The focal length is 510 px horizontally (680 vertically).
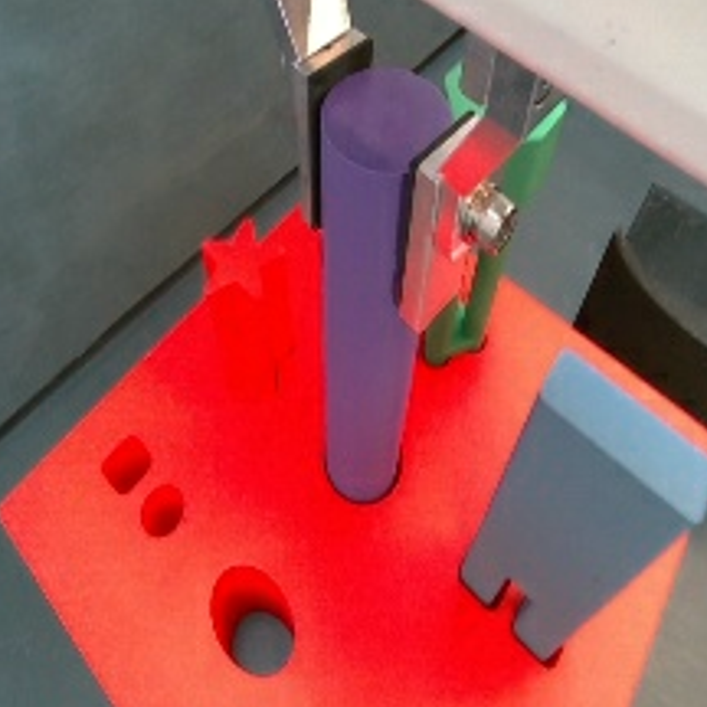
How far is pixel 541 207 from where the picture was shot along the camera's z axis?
0.379 metres

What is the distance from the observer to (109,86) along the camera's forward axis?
11.83 inches

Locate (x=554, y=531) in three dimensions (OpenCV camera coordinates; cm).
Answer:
(5.8, 3.9, 14.9)

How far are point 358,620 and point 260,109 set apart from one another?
26.8cm

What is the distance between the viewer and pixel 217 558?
0.209m

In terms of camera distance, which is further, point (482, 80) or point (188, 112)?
point (188, 112)

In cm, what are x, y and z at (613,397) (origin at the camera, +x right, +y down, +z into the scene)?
(6.4, 0.8, 12.7)

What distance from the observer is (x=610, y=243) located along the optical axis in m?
0.270

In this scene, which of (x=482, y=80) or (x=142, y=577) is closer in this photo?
(x=482, y=80)

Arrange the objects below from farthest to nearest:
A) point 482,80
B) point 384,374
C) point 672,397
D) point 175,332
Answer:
point 672,397, point 175,332, point 384,374, point 482,80

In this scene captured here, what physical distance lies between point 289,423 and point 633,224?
0.260m

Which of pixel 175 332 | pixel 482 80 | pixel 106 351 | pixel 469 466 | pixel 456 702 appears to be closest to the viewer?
pixel 482 80

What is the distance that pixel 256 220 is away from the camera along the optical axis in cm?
36.4

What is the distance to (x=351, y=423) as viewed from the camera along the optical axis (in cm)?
18.8

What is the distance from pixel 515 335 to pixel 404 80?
15.1cm

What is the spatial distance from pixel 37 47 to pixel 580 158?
14.91 inches

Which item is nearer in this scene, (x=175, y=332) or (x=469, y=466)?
(x=469, y=466)

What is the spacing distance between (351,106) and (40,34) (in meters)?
0.246

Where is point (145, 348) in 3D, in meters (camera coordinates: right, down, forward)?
(-0.129, -0.002, 0.314)

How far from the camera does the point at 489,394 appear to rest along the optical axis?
9.73 inches

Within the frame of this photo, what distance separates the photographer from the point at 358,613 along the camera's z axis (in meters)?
0.201

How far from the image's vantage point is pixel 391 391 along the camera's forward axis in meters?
0.176

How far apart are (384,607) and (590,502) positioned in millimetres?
97
